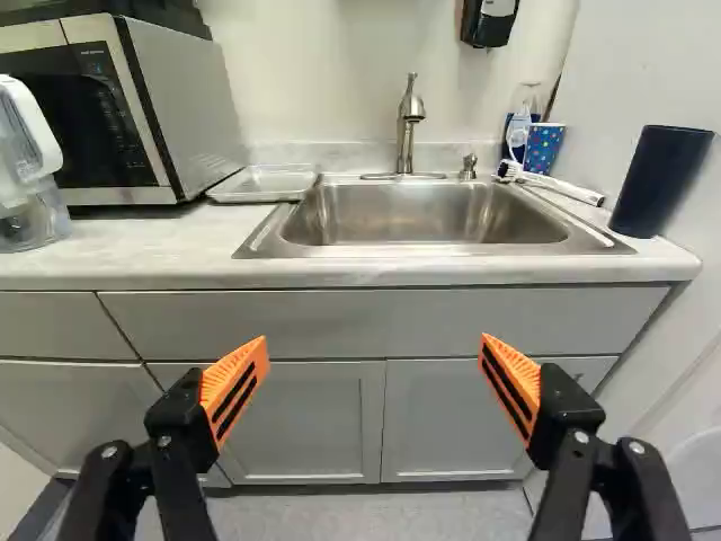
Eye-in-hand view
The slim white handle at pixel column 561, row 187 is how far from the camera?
About 25.8 inches.
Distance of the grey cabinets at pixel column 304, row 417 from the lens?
About 23.8 inches.
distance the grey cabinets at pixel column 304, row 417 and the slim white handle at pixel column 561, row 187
About 32.2 inches.
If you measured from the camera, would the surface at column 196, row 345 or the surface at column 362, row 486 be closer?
The surface at column 196, row 345.
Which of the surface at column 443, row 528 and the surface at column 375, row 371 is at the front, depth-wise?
The surface at column 375, row 371.
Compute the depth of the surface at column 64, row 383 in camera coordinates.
About 20.4 inches.
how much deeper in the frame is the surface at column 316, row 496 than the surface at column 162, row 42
About 15.0 inches.
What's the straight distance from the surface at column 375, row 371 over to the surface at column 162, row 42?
About 28.2 inches.
